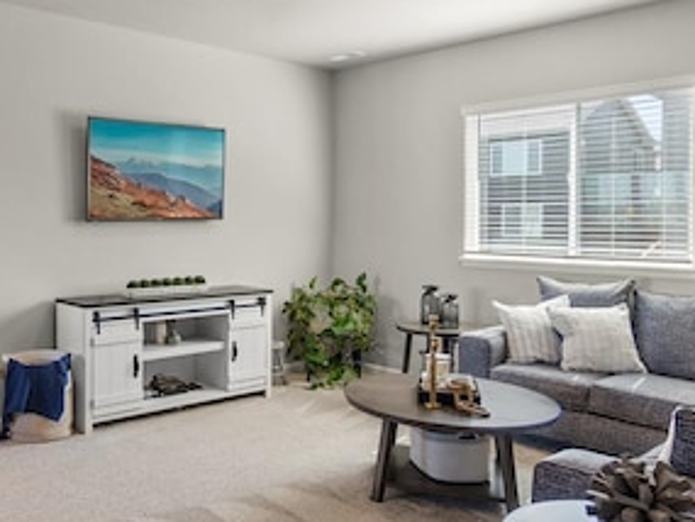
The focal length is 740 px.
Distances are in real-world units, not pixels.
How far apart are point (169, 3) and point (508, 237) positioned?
298 centimetres

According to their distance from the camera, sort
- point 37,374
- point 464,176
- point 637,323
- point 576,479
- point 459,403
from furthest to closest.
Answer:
point 464,176, point 637,323, point 37,374, point 459,403, point 576,479

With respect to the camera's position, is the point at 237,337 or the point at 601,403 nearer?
the point at 601,403

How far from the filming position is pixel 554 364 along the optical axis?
15.5 ft

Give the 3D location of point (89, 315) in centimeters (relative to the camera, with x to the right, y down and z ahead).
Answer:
(-158, 34, 427)

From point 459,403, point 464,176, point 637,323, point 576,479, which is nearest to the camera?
point 576,479

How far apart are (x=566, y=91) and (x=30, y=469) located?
4.20 m

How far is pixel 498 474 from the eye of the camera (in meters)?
3.90

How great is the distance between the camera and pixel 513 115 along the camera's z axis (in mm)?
5706

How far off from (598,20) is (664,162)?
1.02 meters

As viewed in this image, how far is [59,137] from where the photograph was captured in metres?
4.56

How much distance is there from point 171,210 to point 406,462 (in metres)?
2.50

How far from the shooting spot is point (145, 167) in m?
5.03

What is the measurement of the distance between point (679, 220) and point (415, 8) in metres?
2.07

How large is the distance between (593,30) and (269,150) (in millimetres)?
2445

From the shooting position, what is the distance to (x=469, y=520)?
3440mm

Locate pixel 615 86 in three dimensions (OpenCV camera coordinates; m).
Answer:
(1.64, -1.12, 5.19)

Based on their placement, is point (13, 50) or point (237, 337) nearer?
point (13, 50)

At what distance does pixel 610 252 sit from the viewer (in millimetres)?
5323

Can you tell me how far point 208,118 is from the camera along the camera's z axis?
18.3 ft

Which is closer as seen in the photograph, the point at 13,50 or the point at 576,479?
the point at 576,479

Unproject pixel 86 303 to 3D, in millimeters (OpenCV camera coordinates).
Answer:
(-1640, 271, 4395)

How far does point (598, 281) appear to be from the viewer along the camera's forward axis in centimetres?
534
